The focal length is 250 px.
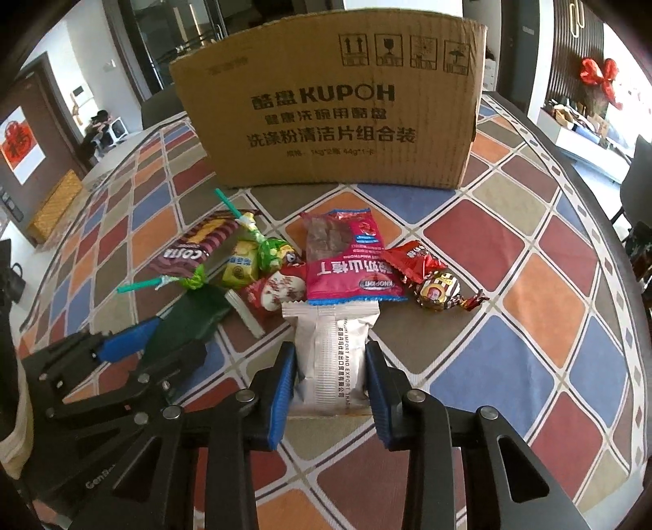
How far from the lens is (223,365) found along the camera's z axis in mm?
139

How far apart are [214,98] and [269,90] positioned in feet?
0.15

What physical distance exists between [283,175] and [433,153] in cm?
13.0

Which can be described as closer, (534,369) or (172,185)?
(534,369)

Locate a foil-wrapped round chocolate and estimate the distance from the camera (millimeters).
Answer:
(438,292), 128 millimeters

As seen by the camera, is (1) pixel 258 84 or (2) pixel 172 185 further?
(2) pixel 172 185

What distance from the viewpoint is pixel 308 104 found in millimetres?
143

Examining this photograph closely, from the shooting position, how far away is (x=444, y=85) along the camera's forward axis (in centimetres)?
11.1

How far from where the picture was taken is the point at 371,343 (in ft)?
0.36

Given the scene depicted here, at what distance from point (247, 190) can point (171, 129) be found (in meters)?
0.53

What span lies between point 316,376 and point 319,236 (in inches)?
3.37

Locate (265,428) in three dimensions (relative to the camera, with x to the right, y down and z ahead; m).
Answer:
(-0.019, 0.044, 0.064)

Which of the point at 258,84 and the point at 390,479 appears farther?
the point at 258,84

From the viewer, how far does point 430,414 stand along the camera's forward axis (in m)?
0.07

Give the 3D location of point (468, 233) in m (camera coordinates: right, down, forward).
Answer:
(0.103, -0.035, 0.166)

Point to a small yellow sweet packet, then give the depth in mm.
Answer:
(241, 265), 161 mm

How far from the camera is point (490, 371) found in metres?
0.11

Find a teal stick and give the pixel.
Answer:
[145,284]

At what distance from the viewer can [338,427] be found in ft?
0.37

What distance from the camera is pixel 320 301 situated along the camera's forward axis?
12.5cm

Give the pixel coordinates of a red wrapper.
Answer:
[412,261]
